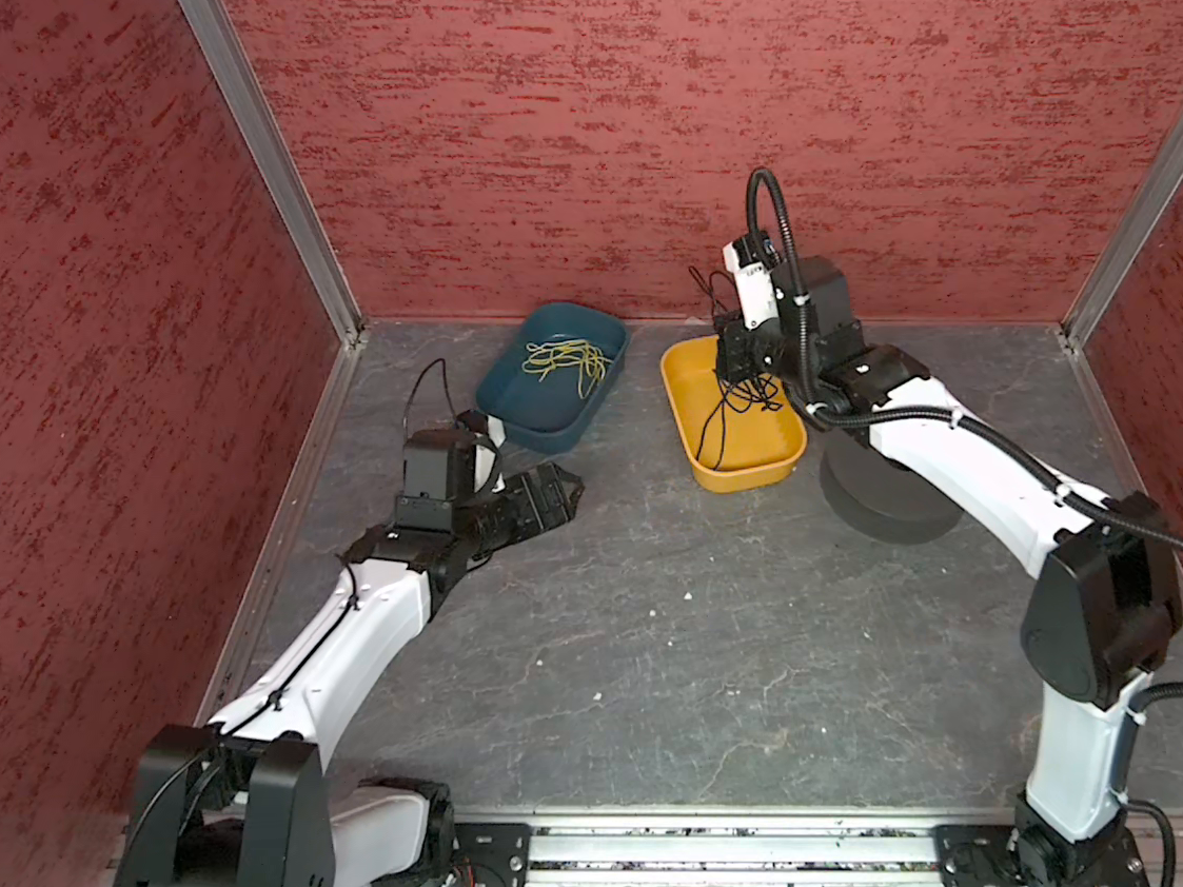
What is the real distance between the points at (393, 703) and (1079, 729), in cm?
69.8
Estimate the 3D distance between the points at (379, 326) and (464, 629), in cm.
56.7
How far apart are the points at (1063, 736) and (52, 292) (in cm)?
93.7
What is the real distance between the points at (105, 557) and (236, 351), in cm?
30.9
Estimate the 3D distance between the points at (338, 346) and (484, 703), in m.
0.69
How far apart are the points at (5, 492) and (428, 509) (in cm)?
34.4
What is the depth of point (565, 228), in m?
1.12
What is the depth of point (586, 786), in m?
0.81
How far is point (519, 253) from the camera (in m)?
1.16
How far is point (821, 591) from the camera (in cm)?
95.3
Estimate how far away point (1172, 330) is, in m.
1.04
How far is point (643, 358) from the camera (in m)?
1.20
